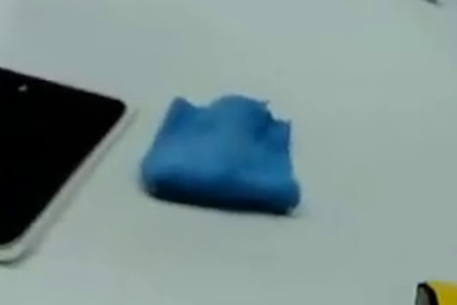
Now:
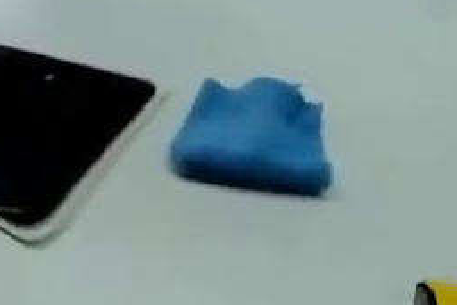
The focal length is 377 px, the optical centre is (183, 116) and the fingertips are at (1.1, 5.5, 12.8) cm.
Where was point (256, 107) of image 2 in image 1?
[224, 126]
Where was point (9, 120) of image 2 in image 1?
out of view
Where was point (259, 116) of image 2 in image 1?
[227, 134]
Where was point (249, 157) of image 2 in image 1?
[218, 176]
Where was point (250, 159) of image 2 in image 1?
[219, 178]
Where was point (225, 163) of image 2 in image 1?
[195, 182]
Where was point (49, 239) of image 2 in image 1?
[22, 259]
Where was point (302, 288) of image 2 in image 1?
out of view
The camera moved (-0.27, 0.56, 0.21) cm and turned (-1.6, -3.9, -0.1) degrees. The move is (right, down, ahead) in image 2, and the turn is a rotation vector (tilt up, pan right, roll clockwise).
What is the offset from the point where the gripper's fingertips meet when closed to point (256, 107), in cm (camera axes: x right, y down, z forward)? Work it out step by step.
In image 1: (224, 126)
Lens distortion: small
Without the rotation = (224, 126) rotated by (1.6, 3.9, 0.1) degrees = (250, 116)
Shift in y = 116 - 107 = 9 px, too small to triangulate
Estimated depth ≈ 25.4 cm
Right of the camera = (x - centre x) × depth / focal length = (256 - 183) × 25.4 / 377 = 4.9 cm
Down from the camera = (y - centre y) × depth / focal length = (107 - 116) × 25.4 / 377 = -0.6 cm
From the fingertips = (right, down, depth) - fingertips = (4.9, -0.6, 25.4) - (1.1, 5.5, 12.8) = (3.8, -6.1, 12.6) cm
Between the fingers? no
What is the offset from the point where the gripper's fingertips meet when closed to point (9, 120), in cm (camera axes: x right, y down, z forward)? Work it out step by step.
In image 1: out of view, so can't triangulate
Estimated depth ≈ 27.0 cm
Right of the camera ≈ -13.5 cm
Down from the camera ≈ 0.3 cm
From the fingertips = (right, down, depth) - fingertips = (-13.5, 0.3, 27.0) - (1.1, 5.5, 12.8) = (-14.6, -5.2, 14.2) cm
Between the fingers? no
